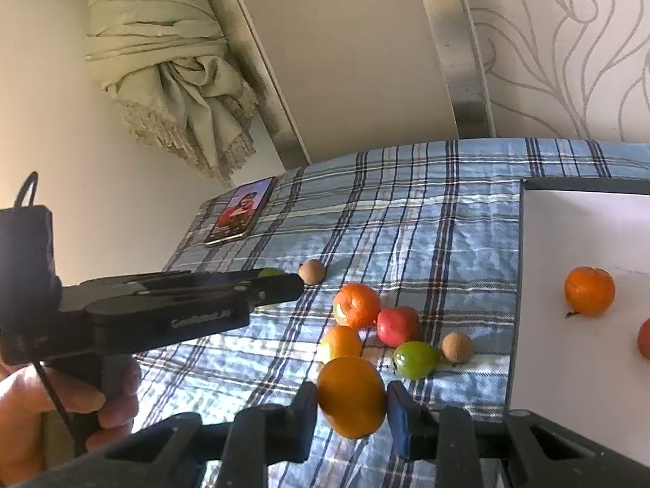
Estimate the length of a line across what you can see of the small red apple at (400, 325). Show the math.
True size ~ 3.1 cm
Endpoints: (377, 328), (419, 324)
Size in the image = sqrt((419 - 377)**2 + (328 - 324)**2) = 42 px
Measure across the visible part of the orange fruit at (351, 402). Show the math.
True size ~ 3.0 cm
Endpoints: (348, 356), (355, 438)
Size in the image = sqrt((355 - 348)**2 + (438 - 356)**2) = 82 px
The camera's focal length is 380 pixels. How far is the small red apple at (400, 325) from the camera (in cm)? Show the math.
Distance = focal length * true size / size in the image = 380 * 3.1 / 42 = 28.0 cm
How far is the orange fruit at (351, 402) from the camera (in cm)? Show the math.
Distance = focal length * true size / size in the image = 380 * 3.0 / 82 = 13.9 cm
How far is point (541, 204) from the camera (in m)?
0.34
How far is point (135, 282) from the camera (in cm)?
21.4
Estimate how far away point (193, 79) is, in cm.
51.2
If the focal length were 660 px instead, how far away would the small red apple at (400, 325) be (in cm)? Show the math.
Distance = focal length * true size / size in the image = 660 * 3.1 / 42 = 48.7 cm
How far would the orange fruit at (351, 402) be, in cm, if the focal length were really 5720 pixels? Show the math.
Distance = focal length * true size / size in the image = 5720 * 3.0 / 82 = 209.3 cm
